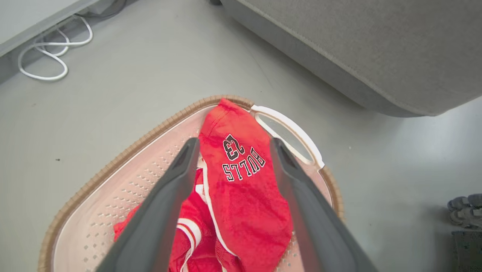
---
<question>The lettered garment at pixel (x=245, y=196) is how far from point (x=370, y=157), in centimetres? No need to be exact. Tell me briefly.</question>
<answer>That's roughly 31 cm.</answer>
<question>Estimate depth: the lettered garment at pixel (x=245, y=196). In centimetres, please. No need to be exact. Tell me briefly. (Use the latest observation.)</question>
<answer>Around 23 cm.</answer>
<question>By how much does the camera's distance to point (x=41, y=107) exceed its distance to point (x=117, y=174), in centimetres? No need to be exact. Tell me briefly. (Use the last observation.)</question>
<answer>Point (x=41, y=107) is 15 cm farther back.</answer>
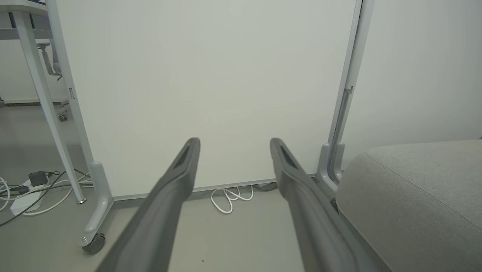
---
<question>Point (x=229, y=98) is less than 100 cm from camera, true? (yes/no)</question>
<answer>yes</answer>
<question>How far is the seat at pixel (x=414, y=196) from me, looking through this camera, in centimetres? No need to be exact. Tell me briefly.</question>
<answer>Its depth is about 41 cm.</answer>
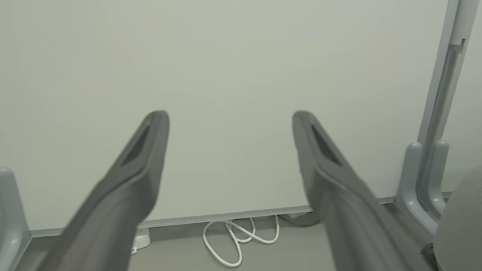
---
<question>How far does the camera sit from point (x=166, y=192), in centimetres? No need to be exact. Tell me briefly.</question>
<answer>Roughly 76 cm from the viewpoint.</answer>
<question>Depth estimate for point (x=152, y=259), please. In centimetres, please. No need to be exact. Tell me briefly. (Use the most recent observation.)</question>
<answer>It's roughly 80 cm from the lens.</answer>
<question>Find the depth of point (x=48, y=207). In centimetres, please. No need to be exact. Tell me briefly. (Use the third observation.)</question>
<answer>Close to 74 cm.</answer>
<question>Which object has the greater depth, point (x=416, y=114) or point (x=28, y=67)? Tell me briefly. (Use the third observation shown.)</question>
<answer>I'd go with point (x=416, y=114).</answer>
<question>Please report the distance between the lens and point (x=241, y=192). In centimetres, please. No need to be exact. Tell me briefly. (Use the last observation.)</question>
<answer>I'd say 80 cm.</answer>
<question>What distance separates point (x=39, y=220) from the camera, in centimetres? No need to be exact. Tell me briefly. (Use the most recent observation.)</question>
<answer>Around 75 cm.</answer>
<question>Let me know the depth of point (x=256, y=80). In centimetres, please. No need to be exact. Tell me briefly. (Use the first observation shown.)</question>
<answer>It's 45 cm away.</answer>
